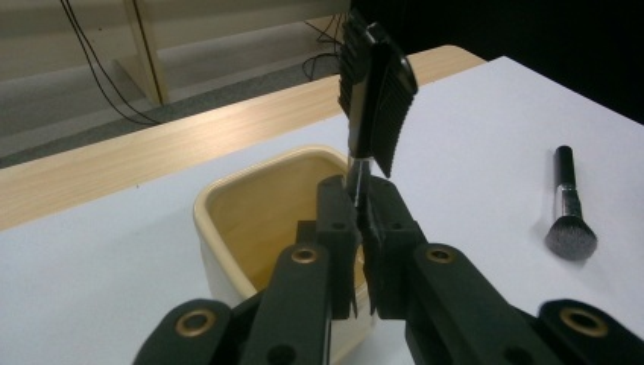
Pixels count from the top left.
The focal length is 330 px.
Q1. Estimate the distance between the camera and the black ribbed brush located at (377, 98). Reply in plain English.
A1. It's 3.2 inches away.

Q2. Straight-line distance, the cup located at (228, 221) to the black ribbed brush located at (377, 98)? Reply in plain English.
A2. Best guess: 4.5 inches.

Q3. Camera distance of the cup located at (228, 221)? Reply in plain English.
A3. I'd say 6.6 inches.

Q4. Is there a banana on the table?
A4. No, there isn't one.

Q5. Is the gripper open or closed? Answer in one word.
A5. Closed

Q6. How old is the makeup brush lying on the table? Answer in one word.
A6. Unknown

